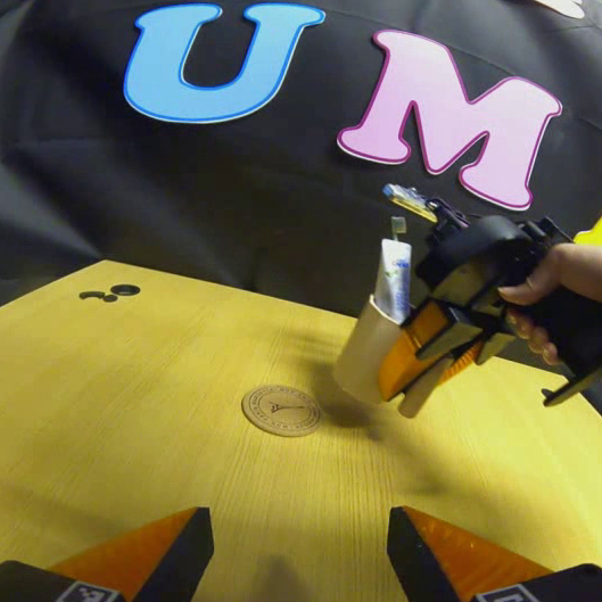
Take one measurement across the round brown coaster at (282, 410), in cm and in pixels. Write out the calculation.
True size ≈ 8.7 cm
Edge pixels: (241, 404), (322, 417)
Size in the image = √((322 - 241)² + (417 - 404)²) = 82 px
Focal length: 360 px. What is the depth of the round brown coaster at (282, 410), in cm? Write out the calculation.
Depth = focal length · true size / size in the image = 360 · 8.7 / 82 = 38.2 cm
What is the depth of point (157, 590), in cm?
8.3
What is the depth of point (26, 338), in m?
0.36
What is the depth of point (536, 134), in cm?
43.4
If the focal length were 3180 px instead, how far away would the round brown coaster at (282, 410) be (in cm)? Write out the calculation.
Depth = focal length · true size / size in the image = 3180 · 8.7 / 82 = 337.4 cm
